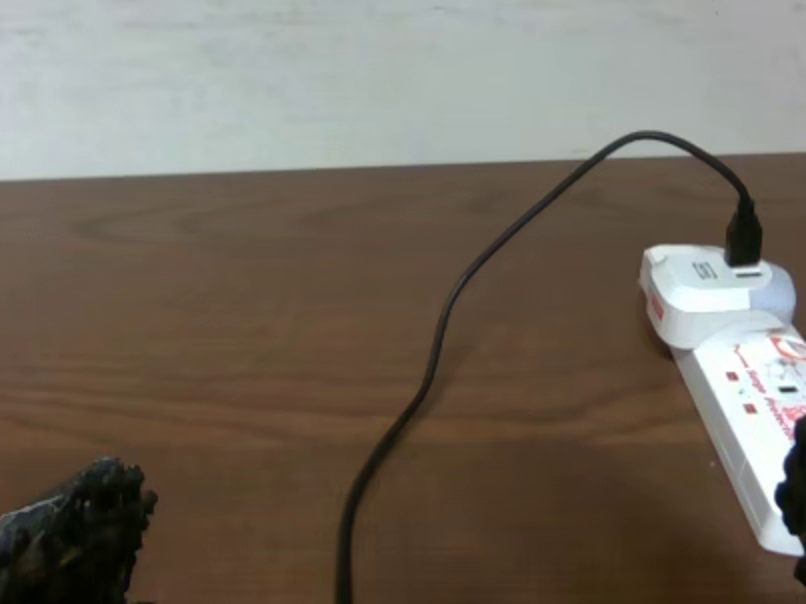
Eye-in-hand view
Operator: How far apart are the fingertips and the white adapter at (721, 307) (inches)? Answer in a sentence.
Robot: That's about 10.6 inches.
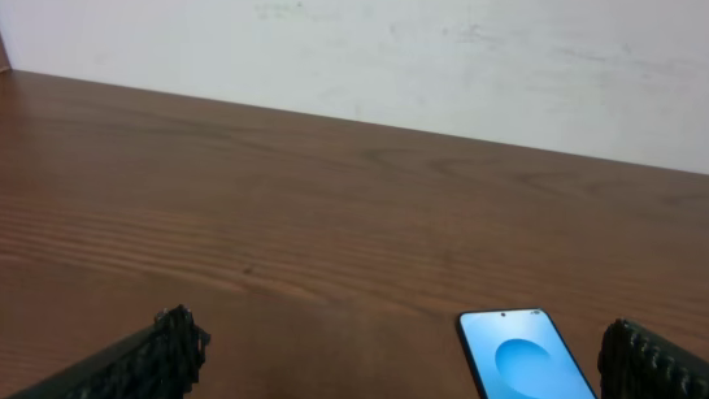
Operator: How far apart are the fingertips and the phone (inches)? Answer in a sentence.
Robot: That's about 8.5 inches.
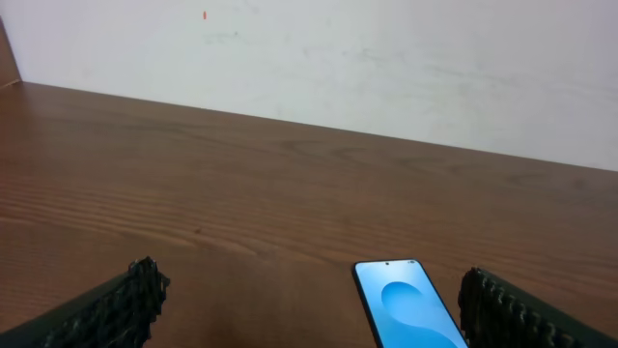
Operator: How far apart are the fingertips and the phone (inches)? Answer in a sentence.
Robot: That's about 8.5 inches.
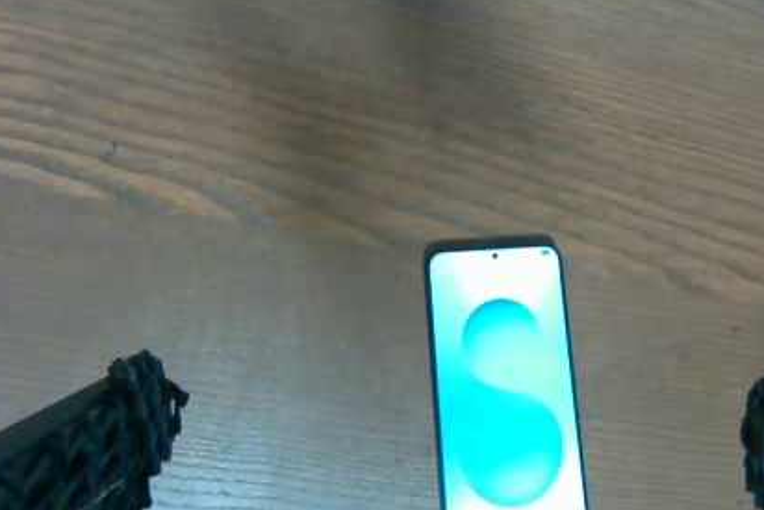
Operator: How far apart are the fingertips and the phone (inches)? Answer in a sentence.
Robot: That's about 8.8 inches.
